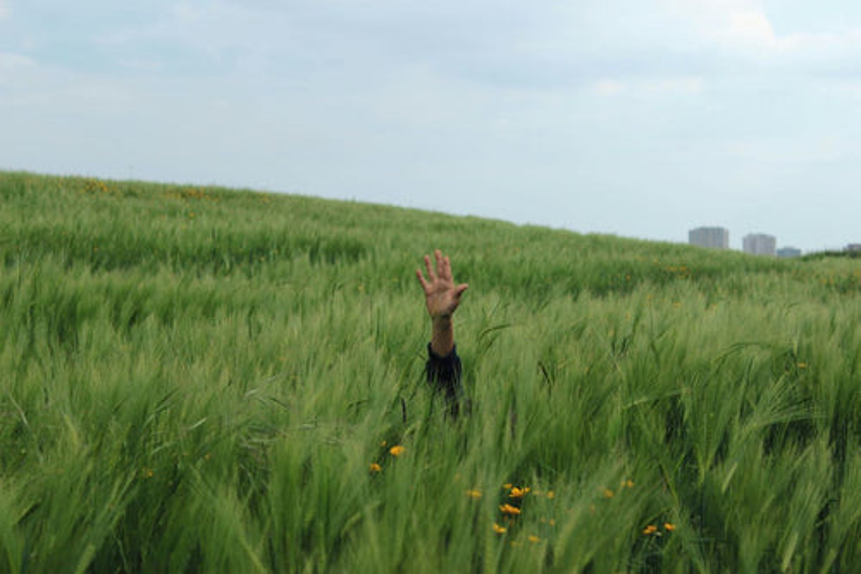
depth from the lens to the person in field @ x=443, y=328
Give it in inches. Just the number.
82.3
